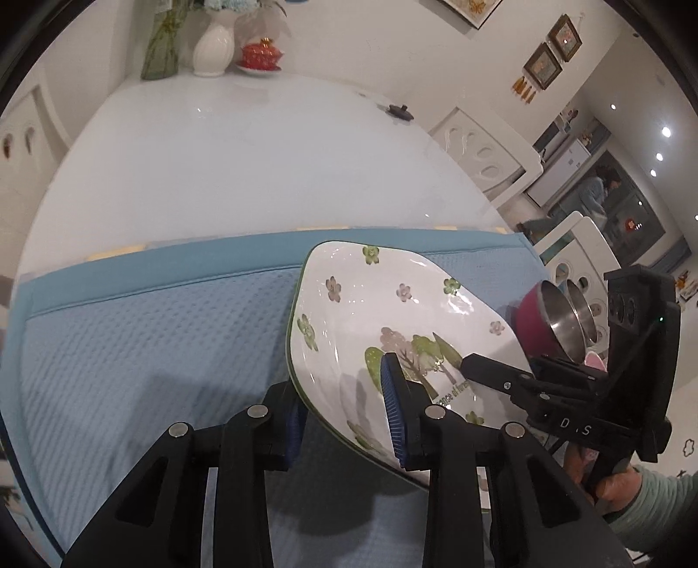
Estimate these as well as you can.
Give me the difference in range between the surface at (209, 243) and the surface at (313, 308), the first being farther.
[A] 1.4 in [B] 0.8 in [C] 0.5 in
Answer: A
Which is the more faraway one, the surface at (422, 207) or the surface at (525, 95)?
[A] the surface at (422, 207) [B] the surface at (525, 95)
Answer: B
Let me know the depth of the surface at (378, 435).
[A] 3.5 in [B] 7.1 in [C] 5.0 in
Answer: C
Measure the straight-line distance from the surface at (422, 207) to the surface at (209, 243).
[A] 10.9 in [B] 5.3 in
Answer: A
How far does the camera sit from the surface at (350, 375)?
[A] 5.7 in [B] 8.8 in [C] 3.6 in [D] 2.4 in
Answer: A
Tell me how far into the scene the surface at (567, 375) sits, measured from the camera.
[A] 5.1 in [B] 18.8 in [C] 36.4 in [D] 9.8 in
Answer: A
